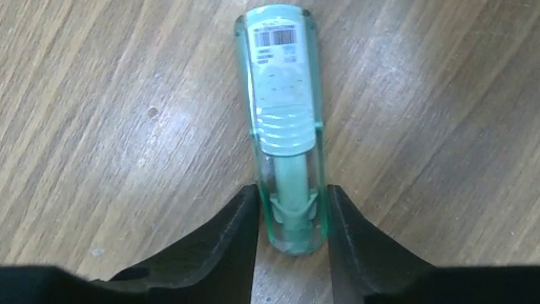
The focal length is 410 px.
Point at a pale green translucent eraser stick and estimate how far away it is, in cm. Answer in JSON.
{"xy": [283, 140], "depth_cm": 13.6}
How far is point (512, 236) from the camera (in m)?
0.153
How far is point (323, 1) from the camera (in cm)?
14.5
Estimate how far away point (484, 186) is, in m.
0.151
